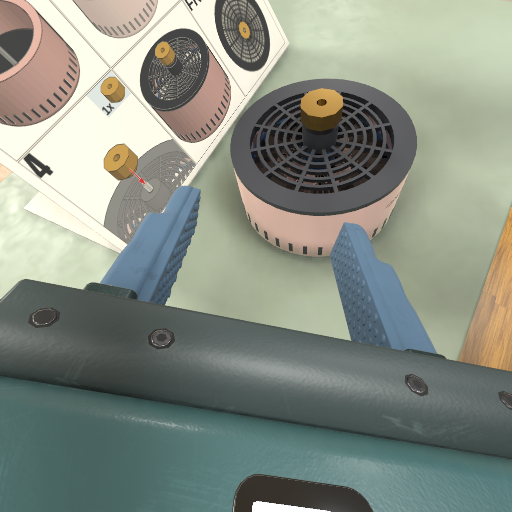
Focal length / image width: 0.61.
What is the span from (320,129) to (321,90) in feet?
0.115

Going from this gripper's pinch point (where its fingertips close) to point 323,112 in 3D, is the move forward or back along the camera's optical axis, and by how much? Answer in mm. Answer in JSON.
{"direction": "forward", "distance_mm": 110}

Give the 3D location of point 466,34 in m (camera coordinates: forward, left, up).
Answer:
(0.475, -0.311, 0.327)

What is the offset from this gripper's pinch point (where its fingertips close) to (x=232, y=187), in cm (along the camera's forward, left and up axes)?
(24.6, 3.5, 7.0)

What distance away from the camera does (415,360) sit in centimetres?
6.9

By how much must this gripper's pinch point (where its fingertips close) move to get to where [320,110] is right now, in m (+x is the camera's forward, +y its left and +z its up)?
(0.111, -0.047, 0.104)

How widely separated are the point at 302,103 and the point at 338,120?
0.110ft

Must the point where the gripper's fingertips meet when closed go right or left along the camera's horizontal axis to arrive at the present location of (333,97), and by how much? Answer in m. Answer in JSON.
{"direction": "right", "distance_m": 0.059}

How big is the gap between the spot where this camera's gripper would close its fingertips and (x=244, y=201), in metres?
0.183

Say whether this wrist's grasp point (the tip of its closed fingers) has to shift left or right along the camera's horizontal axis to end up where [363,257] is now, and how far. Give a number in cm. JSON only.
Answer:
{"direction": "right", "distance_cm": 3.6}

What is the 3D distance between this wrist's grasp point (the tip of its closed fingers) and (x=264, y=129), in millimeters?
198

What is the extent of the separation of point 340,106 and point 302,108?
0.031 meters

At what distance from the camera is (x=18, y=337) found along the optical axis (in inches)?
2.08

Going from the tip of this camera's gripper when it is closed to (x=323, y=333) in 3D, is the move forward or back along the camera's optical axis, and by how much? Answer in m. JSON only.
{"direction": "forward", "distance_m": 0.151}

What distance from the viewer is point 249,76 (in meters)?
0.459

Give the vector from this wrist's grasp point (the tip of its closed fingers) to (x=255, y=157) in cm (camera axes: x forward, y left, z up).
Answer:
(18.3, 0.7, 8.7)

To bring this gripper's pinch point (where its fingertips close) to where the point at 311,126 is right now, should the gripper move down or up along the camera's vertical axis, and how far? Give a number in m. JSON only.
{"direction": "up", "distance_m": 0.094}

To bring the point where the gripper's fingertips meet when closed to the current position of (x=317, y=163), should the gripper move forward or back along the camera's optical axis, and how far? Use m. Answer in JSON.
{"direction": "forward", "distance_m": 0.134}

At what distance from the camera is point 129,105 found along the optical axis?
1.129 ft

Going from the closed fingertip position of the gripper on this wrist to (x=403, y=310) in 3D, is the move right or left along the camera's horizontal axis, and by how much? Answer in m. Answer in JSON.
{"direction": "right", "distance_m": 0.041}
